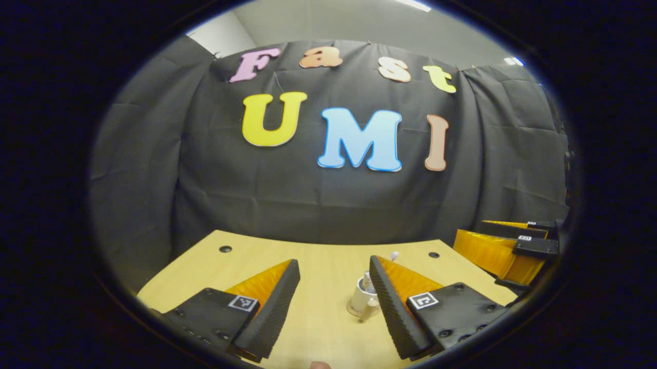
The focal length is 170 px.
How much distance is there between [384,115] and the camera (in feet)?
2.126

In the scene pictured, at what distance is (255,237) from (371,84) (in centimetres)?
102.5

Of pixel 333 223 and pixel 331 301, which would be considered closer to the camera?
pixel 331 301

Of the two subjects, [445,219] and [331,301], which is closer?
[331,301]

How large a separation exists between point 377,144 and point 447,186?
424 mm

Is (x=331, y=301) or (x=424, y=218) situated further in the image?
(x=424, y=218)

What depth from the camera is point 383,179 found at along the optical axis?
71.5cm

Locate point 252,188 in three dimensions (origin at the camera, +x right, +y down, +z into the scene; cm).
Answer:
(-36.5, -0.2, 71.8)

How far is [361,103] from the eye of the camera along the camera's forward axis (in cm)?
64.6

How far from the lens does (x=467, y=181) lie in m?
0.612

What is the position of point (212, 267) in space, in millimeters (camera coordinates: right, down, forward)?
(-435, 334, 429)

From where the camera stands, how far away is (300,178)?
0.713 m

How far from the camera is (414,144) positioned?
67.2 centimetres

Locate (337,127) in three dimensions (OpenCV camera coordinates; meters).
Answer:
(0.035, -0.298, 0.658)

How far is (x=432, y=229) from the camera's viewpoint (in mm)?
693

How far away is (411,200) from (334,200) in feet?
1.222

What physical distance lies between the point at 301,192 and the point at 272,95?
0.559 m

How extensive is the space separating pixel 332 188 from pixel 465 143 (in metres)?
0.752

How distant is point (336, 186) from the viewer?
0.720 meters

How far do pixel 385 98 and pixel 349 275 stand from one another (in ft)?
2.853

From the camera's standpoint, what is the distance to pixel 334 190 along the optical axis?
0.724 m
